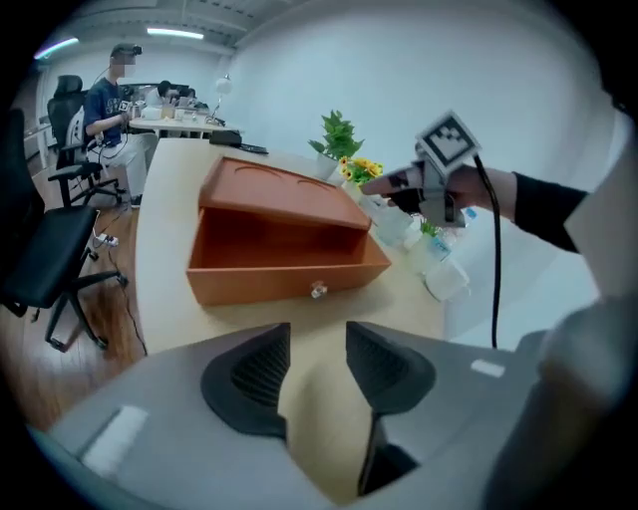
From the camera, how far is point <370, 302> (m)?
0.233 m

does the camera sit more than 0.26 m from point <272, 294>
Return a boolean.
false

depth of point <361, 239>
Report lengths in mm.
262 mm

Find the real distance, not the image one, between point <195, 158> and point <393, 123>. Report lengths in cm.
115.3 cm

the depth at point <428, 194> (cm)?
17.1 cm

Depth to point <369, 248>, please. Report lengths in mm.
250 mm

